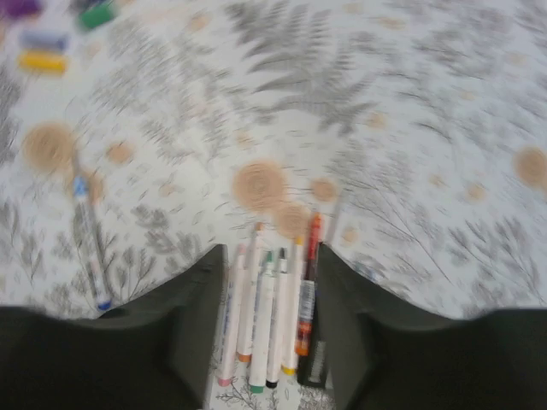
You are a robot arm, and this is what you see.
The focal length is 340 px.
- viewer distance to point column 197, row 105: 277 mm
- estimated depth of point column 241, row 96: 281 mm
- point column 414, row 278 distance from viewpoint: 287 mm
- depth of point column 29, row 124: 263 mm
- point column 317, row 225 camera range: 281 mm
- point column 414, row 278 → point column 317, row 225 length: 96 mm
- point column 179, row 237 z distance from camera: 270 mm
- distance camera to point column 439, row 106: 297 mm
